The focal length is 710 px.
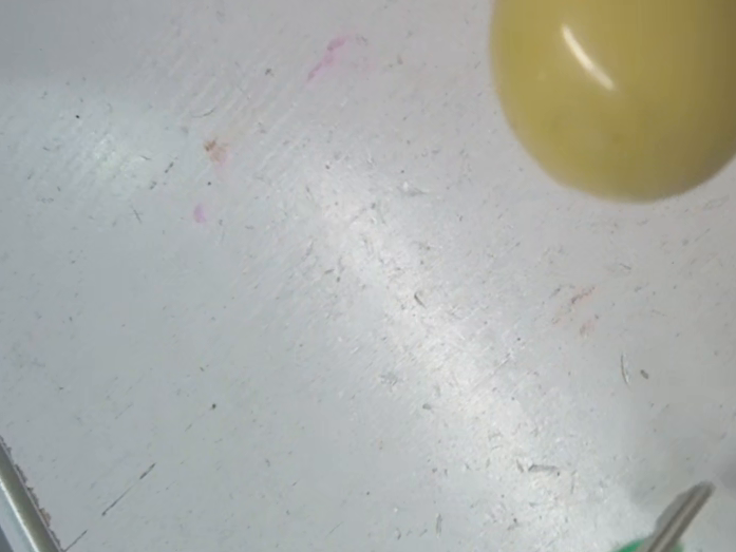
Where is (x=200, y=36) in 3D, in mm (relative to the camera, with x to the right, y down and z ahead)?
(-52, -73, 235)

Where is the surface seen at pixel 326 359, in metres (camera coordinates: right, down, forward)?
(-0.010, 0.022, 0.218)

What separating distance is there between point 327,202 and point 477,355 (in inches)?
2.47

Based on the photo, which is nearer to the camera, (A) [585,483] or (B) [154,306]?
(A) [585,483]

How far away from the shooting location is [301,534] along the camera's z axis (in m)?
0.217

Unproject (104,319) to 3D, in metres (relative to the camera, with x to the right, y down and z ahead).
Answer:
(-0.078, 0.011, 0.237)

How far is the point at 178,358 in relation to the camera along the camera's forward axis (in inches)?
9.05

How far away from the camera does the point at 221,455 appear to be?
0.737 feet

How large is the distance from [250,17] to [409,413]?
126mm

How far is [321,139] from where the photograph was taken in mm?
222

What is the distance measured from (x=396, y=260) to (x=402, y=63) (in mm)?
57

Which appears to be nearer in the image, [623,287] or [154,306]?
[623,287]

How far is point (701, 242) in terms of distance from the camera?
0.184 metres

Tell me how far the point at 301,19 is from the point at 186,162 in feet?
0.181

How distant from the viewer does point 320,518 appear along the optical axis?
0.216 m

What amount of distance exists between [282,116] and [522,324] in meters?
0.095

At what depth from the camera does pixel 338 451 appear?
0.708 ft

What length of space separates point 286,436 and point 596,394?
0.298 ft

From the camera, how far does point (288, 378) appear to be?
221mm

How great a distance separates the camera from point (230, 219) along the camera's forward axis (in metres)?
0.228
